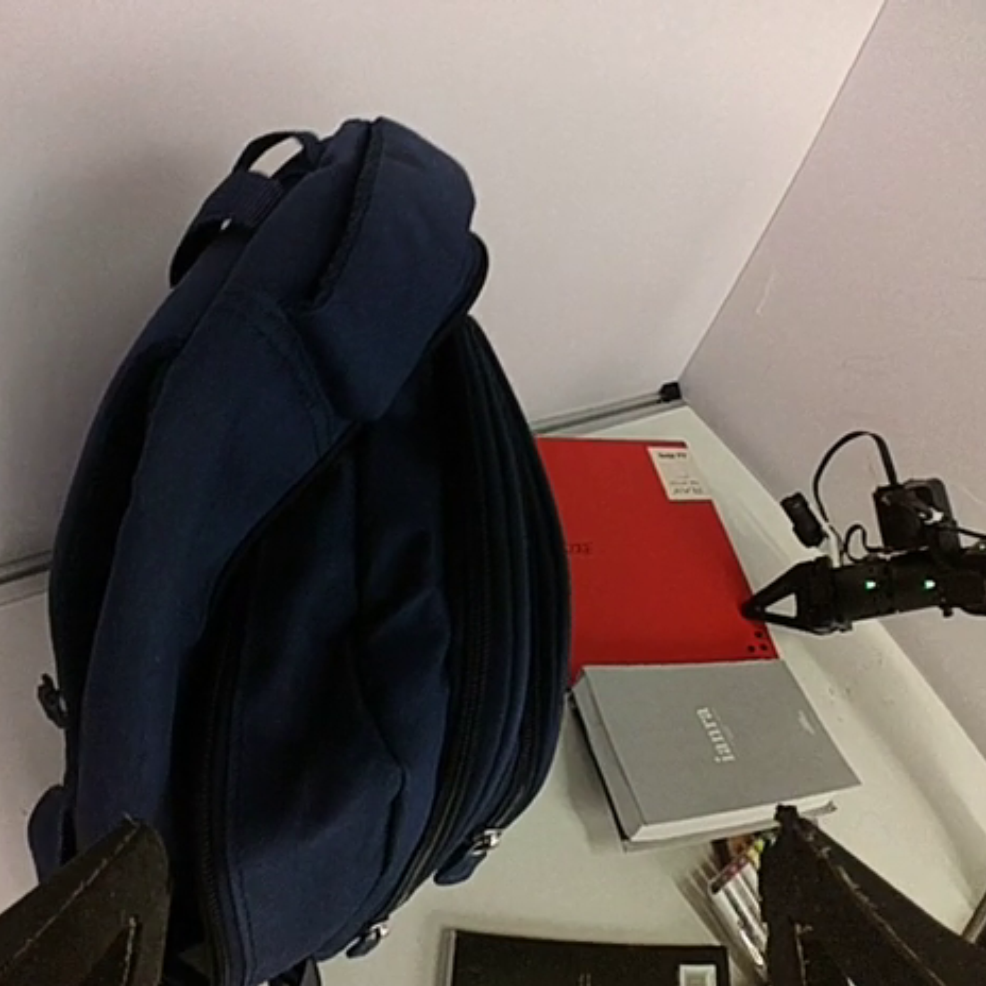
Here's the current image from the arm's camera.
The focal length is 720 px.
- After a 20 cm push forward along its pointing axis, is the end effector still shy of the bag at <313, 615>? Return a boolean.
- False
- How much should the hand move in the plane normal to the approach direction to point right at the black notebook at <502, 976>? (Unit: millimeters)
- It's 19 mm to the right and 383 mm down in the gripper's frame.
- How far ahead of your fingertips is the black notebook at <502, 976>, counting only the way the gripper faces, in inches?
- 6.8 in more.
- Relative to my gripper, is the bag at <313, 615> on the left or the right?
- Going by the photo, left.
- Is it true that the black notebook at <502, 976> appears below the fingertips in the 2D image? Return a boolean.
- True.
